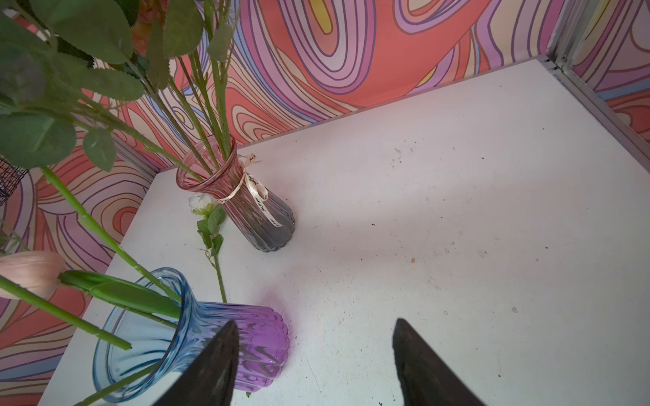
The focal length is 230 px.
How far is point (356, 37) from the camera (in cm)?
49.9
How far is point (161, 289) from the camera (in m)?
0.228
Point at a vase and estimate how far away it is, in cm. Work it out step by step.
Location: (267, 233)
Endpoints: (207, 164), (293, 232)
Size in the image = √((293 - 207)² + (232 - 164)²) = 110 px
Real size ≈ 19.5 cm
Depth = focal length · real size / size in the image = 230 · 19.5 / 110 = 40.8 cm
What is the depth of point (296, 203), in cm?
50.6
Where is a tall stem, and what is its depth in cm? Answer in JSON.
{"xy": [156, 282], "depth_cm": 21.4}
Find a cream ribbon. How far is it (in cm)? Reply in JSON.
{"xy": [258, 190], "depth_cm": 35.9}
